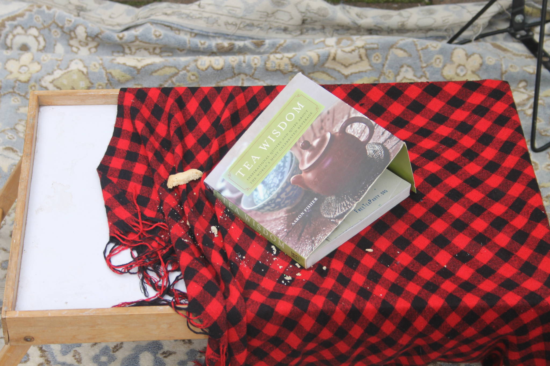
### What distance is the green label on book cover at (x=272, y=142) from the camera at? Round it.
~63 centimetres

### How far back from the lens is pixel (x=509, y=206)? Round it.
~64 centimetres

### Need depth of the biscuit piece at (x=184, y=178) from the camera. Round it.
~66 centimetres

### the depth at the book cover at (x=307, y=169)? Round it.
~62 centimetres

